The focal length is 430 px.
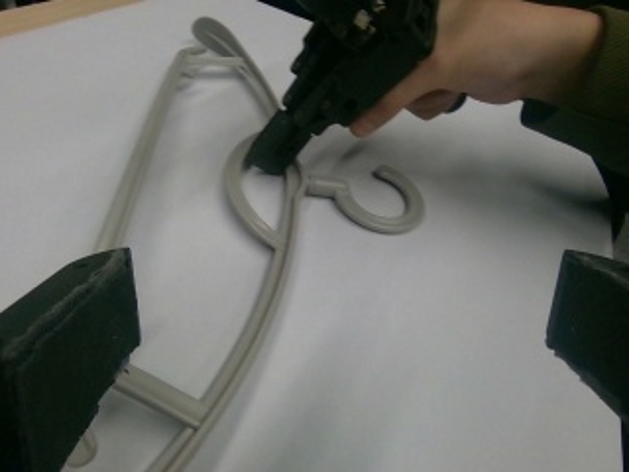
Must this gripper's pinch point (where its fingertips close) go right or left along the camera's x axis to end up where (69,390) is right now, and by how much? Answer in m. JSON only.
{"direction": "left", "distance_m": 0.046}

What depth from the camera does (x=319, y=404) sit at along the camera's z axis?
0.18 metres

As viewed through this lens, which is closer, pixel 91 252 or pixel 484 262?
pixel 91 252

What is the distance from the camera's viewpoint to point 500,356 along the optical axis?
8.77 inches

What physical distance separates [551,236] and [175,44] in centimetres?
36.5

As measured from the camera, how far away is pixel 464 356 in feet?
0.71

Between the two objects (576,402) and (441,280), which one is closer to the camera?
(576,402)

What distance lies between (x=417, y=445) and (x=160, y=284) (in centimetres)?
14.1

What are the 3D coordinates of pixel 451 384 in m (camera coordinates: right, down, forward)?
(0.065, 0.071, 0.206)

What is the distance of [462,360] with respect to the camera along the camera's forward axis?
216 millimetres

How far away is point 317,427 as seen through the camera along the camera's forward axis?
0.18 m

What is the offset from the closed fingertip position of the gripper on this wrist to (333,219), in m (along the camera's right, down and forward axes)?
(0.004, -0.017, 0.158)

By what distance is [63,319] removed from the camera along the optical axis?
64mm

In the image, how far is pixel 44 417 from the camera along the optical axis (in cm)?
5.9

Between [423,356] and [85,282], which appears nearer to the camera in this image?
[85,282]

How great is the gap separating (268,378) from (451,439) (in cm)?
8.4

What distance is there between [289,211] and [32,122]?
0.18m

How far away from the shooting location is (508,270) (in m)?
0.27

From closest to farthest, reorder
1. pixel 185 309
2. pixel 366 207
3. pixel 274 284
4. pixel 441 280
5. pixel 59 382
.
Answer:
1. pixel 59 382
2. pixel 185 309
3. pixel 274 284
4. pixel 441 280
5. pixel 366 207

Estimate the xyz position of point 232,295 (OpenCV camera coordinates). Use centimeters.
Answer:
(-4.1, 3.0, 21.5)

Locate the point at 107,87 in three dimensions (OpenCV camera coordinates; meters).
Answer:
(-0.162, -0.116, 0.325)

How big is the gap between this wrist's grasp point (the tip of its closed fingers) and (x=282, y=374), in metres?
0.10

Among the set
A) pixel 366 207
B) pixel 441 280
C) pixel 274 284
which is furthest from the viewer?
pixel 366 207

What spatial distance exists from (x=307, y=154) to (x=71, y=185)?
6.18 inches

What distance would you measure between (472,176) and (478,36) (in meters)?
0.12

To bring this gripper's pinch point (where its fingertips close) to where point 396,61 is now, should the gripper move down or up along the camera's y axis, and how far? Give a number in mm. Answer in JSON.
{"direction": "up", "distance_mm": 97}

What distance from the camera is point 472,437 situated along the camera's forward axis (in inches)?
7.44
